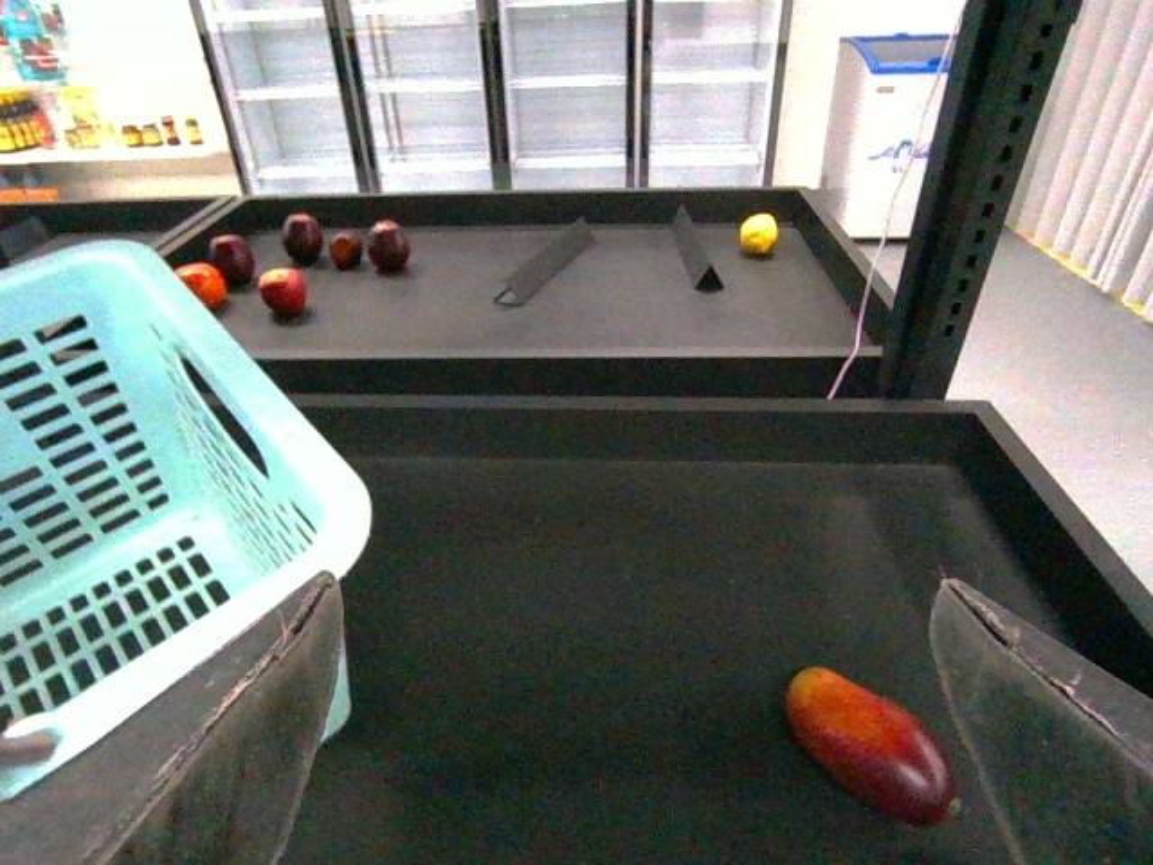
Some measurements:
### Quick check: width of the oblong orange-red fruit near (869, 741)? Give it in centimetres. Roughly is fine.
The oblong orange-red fruit near (869, 741): about 6 cm.

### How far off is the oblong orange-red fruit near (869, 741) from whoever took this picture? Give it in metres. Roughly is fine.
Around 0.47 m.

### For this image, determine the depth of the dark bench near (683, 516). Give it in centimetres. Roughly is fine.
The dark bench near (683, 516) sits about 74 cm away.

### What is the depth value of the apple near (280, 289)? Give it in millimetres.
Its depth is about 1159 mm.

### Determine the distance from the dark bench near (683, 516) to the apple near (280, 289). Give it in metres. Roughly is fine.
I get 0.79 m.

